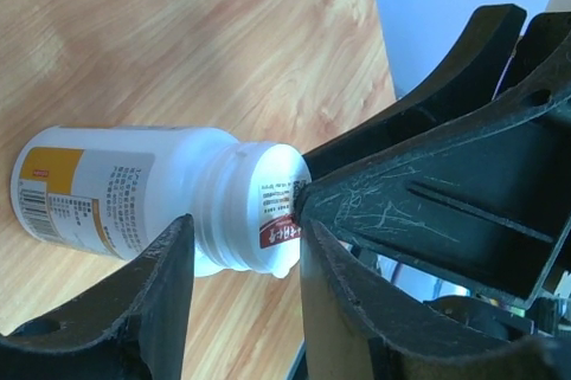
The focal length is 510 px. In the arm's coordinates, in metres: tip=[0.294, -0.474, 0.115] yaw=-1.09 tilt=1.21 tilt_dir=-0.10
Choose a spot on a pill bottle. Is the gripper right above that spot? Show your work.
Pill bottle: at (104, 182)
Spot straight below the gripper: (241, 228)
Gap right in the picture ≈ -0.012 m
Gap up in the picture ≈ 0.013 m
Picture right, in the arm's axes = (cos(yaw), sin(yaw)) = (cos(-1.09), sin(-1.09)) = (0.462, -0.887)
Picture up, in the arm's axes = (-sin(yaw), cos(yaw)) = (0.887, 0.462)
Move = gap right × picture right + gap up × picture up = -0.012 × (0.462, -0.887) + 0.013 × (0.887, 0.462) = (0.006, 0.017) m
Target = tip + move = (0.294, -0.474) + (0.006, 0.017) = (0.300, -0.457) m
Length of the move = √(0.006² + 0.017²) = 0.018 m
Lined up (within 0.02 m)? 0.018 < 0.02, so yes
